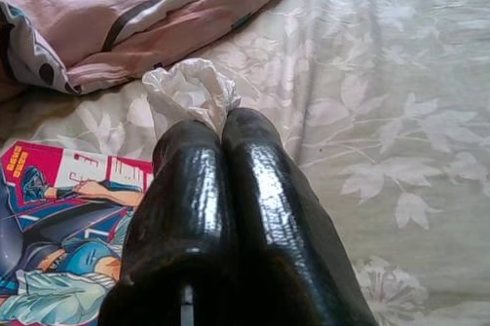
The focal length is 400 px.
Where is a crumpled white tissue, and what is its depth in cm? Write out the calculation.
Position in the image: (192, 87)
Edge pixels: (152, 111), (235, 88)
Size in the image = √((235 - 152)² + (111 - 88)²) = 86 px
Actual size ≈ 2.8 cm
Depth = focal length · actual size / size in the image = 400 · 2.8 / 86 = 13.0 cm
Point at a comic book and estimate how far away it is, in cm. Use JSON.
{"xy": [27, 234], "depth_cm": 27.6}
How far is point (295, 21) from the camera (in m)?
0.463
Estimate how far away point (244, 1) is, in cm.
46.0
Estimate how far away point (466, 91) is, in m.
0.352
